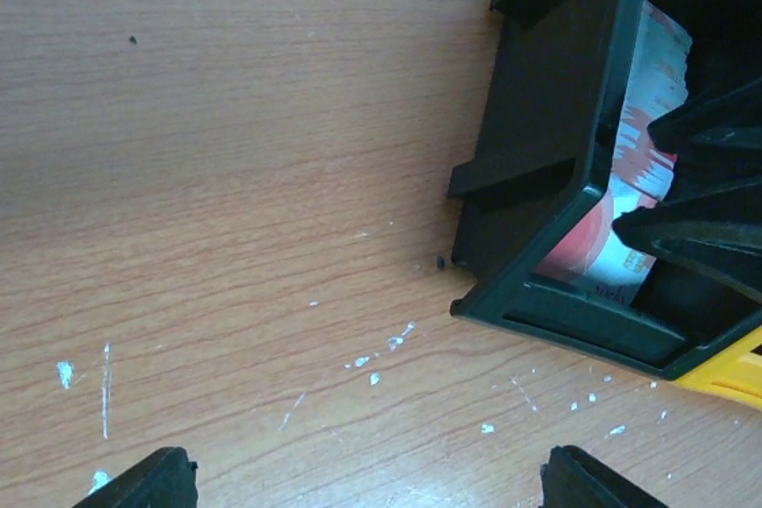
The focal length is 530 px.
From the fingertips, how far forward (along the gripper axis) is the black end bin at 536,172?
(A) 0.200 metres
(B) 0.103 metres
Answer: B
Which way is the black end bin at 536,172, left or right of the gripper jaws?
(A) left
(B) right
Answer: B
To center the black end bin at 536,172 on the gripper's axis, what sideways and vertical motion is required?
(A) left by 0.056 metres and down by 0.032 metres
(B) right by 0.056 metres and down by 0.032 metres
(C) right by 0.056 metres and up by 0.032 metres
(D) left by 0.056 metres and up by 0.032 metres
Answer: C
